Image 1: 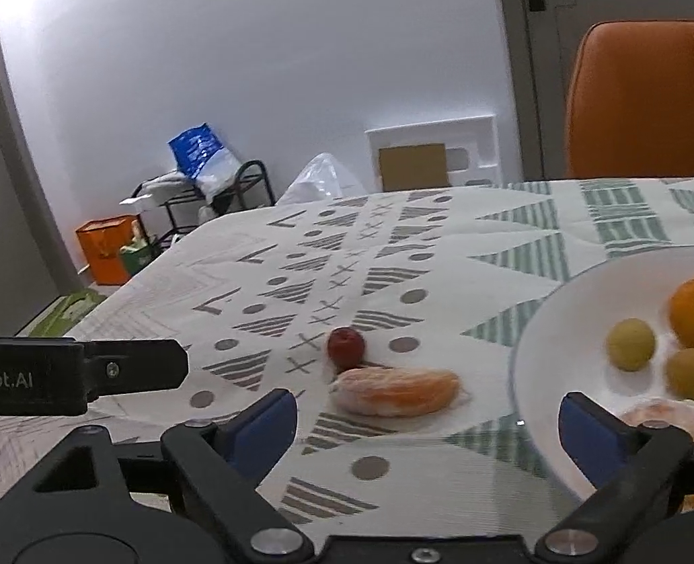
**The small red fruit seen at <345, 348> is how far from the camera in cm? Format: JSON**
{"result_cm": 29.3}

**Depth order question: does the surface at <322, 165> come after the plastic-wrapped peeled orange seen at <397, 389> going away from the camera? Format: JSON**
{"result": true}

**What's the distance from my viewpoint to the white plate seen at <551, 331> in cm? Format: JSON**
{"result_cm": 23.2}

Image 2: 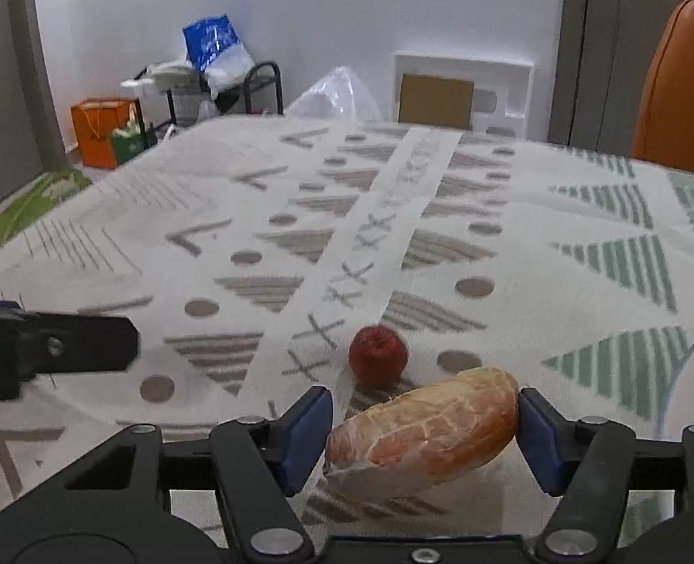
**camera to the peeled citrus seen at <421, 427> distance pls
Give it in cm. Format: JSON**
{"result_cm": 11.9}

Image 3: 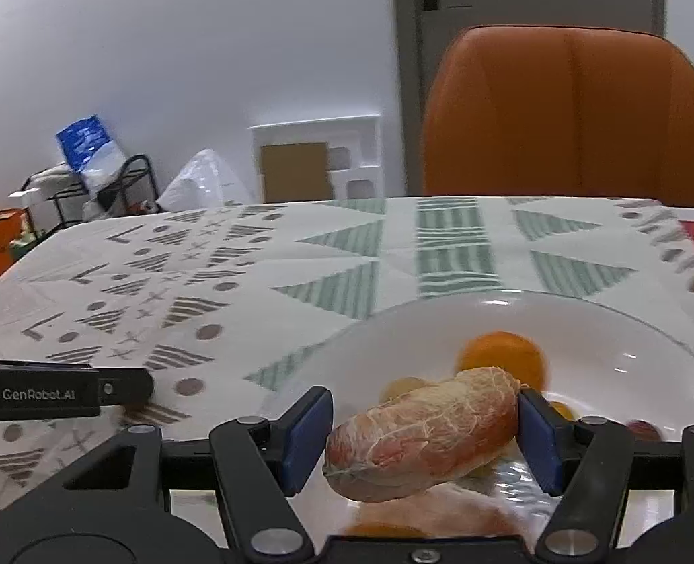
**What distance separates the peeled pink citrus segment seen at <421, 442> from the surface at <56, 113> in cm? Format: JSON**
{"result_cm": 226.1}

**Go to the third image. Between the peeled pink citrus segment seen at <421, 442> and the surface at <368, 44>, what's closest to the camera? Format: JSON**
{"result": "peeled pink citrus segment seen at <421, 442>"}

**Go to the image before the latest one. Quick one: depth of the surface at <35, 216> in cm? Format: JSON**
{"result_cm": 200.0}

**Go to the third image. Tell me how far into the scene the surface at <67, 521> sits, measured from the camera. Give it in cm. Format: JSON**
{"result_cm": 5.8}

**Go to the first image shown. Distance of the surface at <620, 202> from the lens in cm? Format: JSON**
{"result_cm": 39.9}

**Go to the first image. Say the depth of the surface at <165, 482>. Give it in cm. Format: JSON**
{"result_cm": 8.4}

